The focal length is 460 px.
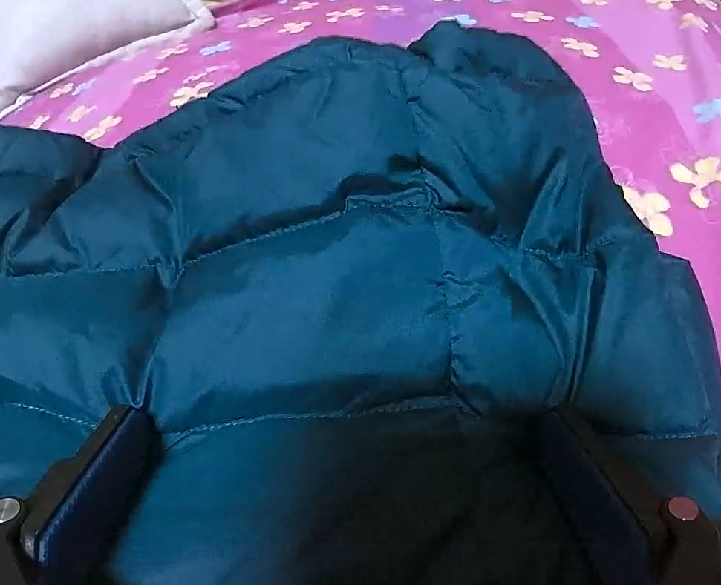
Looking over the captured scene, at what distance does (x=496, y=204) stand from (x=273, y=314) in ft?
0.240

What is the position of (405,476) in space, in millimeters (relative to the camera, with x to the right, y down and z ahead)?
(11, 44, 103)

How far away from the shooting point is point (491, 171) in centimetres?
13.5

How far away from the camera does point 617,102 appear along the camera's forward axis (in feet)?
0.904

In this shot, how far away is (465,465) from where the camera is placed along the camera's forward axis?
105 millimetres

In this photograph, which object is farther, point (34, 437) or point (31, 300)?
point (31, 300)

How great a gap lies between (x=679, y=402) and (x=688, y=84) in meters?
0.337

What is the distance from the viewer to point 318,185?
5.41 inches

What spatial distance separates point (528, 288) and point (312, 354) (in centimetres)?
6.1

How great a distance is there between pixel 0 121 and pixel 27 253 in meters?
0.591

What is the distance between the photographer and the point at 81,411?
11.7 centimetres

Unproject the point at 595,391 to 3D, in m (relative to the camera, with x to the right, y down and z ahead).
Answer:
(0.062, 0.026, 0.107)

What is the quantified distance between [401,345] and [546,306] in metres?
0.041

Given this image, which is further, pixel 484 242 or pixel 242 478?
pixel 484 242

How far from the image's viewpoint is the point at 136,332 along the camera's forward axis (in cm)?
12.5

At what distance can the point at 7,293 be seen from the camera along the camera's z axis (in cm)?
13.3

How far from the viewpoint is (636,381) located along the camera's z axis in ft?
0.339

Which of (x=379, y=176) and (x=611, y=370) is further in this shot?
(x=379, y=176)

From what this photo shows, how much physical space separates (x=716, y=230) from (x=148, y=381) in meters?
0.271

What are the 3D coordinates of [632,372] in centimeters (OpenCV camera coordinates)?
(7.2, 2.1, 10.5)

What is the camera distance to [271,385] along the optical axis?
115 millimetres
